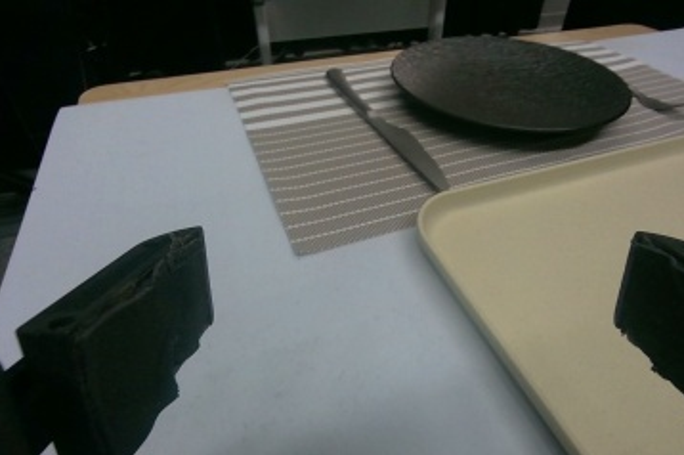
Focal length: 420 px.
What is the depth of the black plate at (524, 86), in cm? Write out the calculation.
Physical size ≈ 20.3 cm
Edges: (392, 66), (630, 103)
Apparent size = √((630 − 392)² + (103 − 66)²) = 241 px
Depth = focal length × physical size ÷ apparent size = 420 × 20.3 ÷ 241 = 35.4 cm
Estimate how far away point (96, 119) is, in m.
0.340
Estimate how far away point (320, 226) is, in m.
0.247
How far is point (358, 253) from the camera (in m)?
0.232
